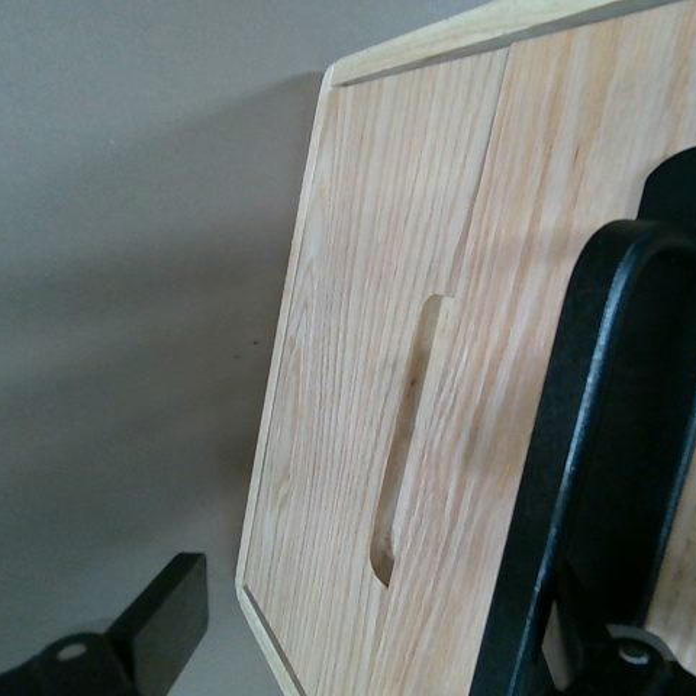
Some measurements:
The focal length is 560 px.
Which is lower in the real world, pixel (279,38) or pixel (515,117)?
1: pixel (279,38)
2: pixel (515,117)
1
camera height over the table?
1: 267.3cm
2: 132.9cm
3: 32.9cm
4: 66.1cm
3
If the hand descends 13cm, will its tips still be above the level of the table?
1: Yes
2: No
1
